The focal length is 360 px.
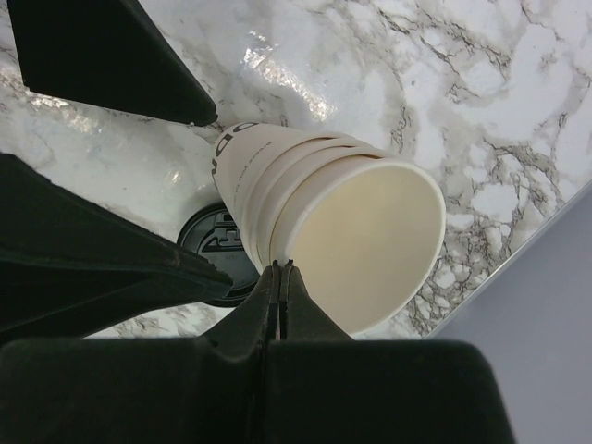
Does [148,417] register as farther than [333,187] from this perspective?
No

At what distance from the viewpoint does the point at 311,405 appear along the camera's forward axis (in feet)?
0.10

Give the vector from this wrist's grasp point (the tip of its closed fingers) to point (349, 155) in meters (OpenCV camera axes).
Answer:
(0.027, -0.048, 0.004)

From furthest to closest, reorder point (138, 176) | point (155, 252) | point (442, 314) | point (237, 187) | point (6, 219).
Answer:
point (442, 314) > point (138, 176) > point (237, 187) > point (155, 252) > point (6, 219)

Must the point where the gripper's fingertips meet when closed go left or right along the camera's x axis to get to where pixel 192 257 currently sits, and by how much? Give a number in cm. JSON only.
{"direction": "left", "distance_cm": 2.6}

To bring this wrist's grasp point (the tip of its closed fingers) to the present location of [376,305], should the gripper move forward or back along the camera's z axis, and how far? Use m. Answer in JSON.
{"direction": "forward", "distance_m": 0.038}

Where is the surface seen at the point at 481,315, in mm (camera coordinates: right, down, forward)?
(224, 113, 441)

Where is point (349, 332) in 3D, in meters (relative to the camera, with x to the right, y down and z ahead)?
(0.025, 0.053, 0.178)

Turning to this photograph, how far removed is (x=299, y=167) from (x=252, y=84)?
0.506ft

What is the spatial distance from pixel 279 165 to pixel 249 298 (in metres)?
0.08

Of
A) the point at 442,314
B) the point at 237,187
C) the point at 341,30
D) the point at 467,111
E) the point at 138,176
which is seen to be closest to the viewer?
the point at 237,187

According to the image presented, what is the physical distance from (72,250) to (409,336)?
0.42 m

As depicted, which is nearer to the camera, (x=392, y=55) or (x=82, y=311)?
(x=82, y=311)

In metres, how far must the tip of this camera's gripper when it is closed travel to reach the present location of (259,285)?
0.03

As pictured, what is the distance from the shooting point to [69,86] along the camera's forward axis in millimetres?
147

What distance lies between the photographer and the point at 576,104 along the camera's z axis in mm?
336

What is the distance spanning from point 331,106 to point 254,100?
0.06m

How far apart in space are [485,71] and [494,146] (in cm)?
7.1

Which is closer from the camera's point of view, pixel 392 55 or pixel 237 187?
pixel 237 187

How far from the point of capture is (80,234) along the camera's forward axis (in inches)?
2.93

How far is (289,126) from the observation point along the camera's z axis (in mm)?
299

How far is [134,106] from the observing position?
161 millimetres

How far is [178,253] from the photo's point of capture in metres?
0.10

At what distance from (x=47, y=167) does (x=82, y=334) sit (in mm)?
229

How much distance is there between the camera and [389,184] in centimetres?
17.2

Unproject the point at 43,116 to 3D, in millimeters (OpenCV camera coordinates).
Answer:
(-188, -79, 265)

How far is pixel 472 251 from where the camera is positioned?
391 mm
